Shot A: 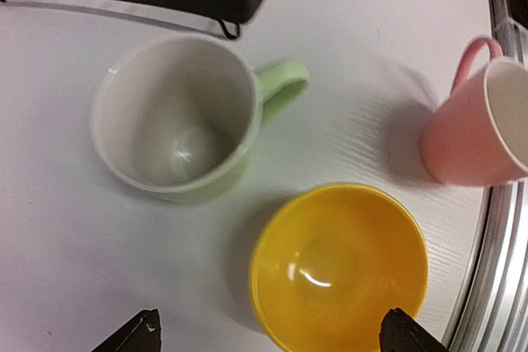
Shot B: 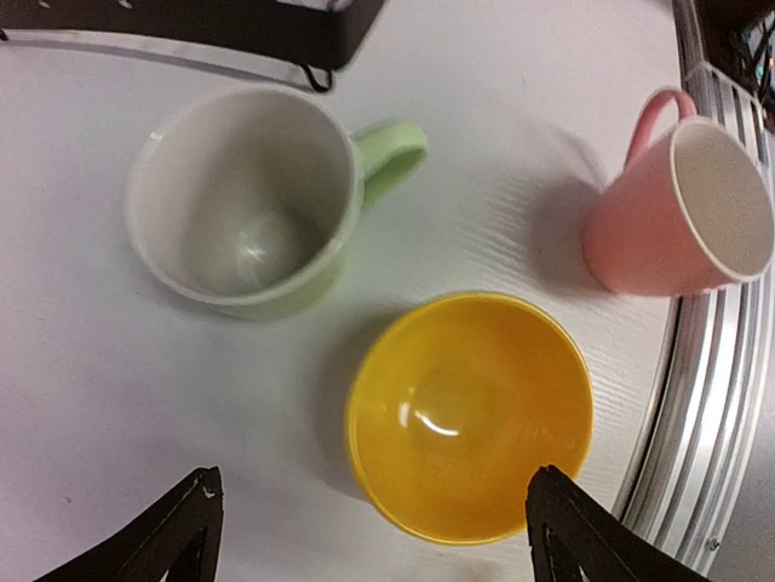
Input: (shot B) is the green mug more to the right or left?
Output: left
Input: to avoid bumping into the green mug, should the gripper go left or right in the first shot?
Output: right
